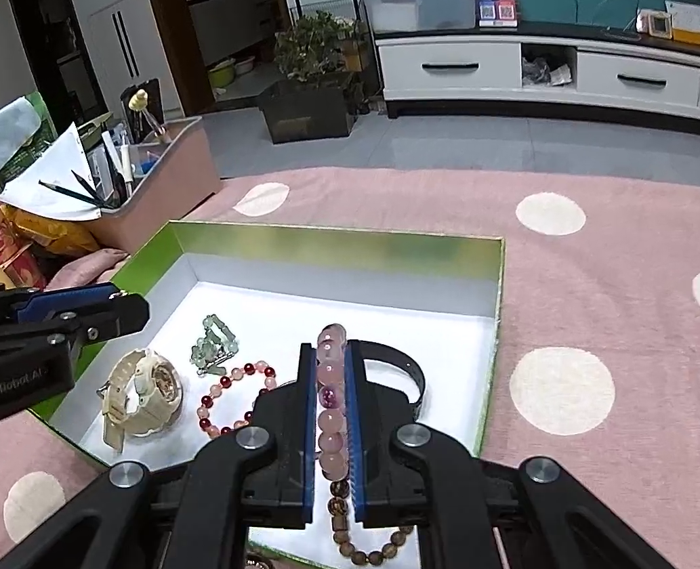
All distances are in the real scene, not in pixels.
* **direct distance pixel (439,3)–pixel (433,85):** 0.36 meters
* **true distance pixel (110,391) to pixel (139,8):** 2.73 meters
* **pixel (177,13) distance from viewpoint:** 2.11 meters
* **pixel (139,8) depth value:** 1.96 meters
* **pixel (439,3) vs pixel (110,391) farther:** pixel (439,3)
